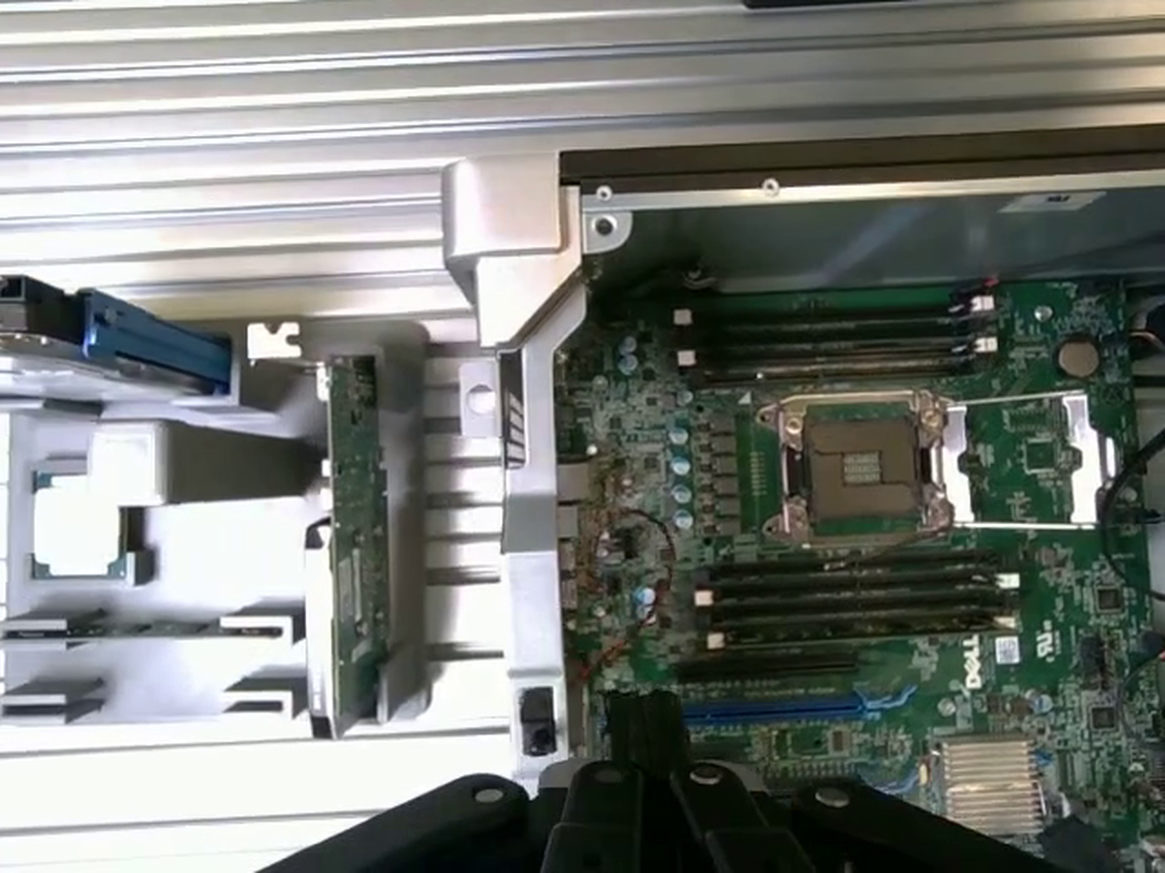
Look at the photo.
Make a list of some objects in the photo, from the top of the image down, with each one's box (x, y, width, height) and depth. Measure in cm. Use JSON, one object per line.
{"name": "green circuit board", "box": [557, 282, 604, 578], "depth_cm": 35.8}
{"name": "blue plastic part", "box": [78, 289, 155, 104], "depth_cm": 25.8}
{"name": "CPU processor", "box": [759, 391, 193, 153], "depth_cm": 35.8}
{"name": "CPU processor", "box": [29, 457, 126, 134], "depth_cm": 35.7}
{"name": "blue plastic part", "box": [683, 693, 183, 35], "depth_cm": 34.8}
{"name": "silver heat sink", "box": [941, 737, 102, 100], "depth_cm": 34.7}

